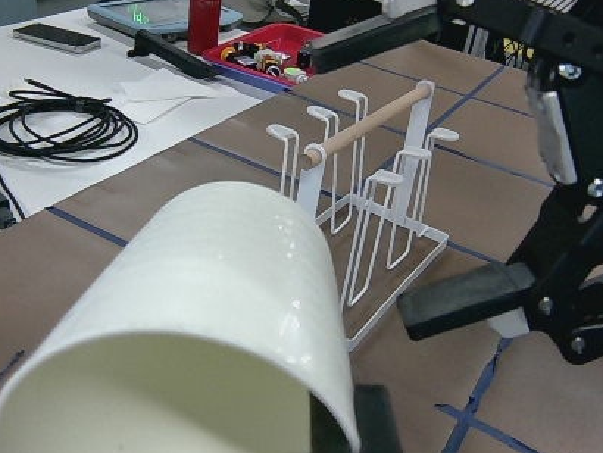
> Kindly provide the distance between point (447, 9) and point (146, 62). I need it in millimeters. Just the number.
1220
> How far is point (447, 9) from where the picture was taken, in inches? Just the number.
7.1
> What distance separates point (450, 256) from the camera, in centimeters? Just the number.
76.5
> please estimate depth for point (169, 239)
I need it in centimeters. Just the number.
15.7
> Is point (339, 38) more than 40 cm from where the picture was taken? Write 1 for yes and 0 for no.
0
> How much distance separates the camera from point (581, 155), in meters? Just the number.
0.201
